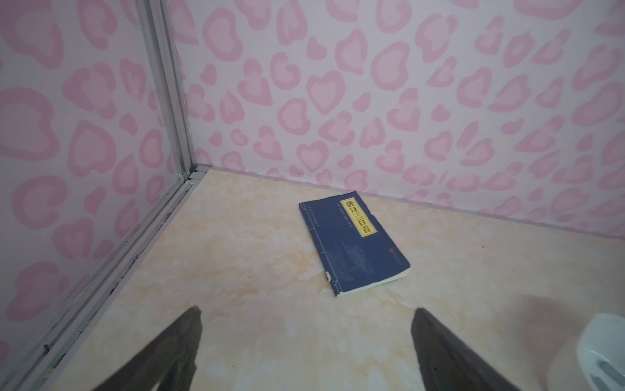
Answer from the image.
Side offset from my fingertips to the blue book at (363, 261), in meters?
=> 0.100 m to the right
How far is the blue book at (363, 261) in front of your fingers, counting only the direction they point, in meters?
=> 0.211 m
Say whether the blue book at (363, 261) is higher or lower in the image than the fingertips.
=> higher
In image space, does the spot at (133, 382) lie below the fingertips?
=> yes
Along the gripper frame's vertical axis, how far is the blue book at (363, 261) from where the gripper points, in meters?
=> 0.163 m down
